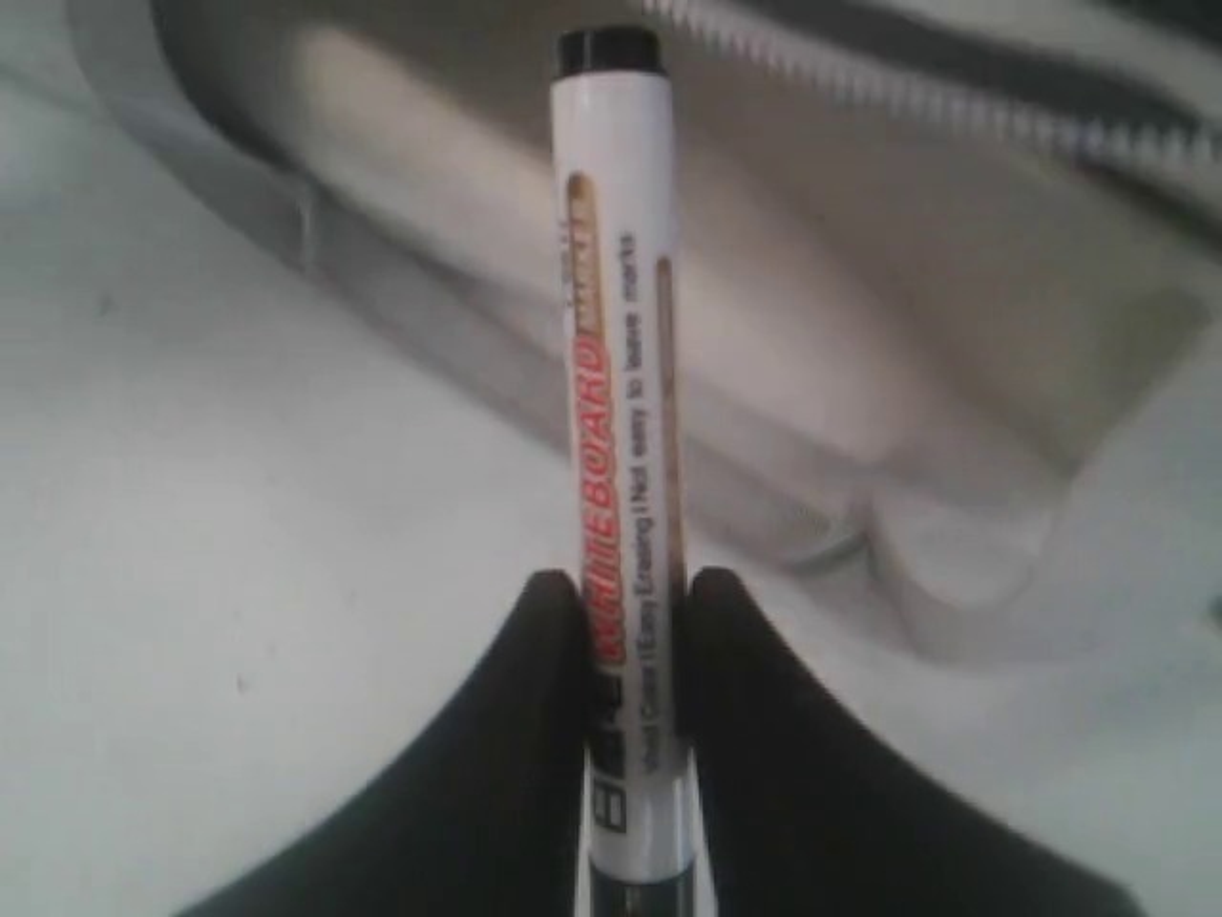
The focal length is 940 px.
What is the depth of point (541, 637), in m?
0.099
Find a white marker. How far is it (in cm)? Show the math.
Location: (621, 402)
Edge pixels: (577, 475), (678, 470)
Apparent span = √((678 − 577)² + (475 − 470)²) = 101 px
Actual span ≈ 1.1 cm
Distance = focal length × actual span / apparent span = 940 × 1.1 / 101 = 10.2 cm
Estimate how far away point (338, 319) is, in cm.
23.9
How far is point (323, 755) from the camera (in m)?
0.217
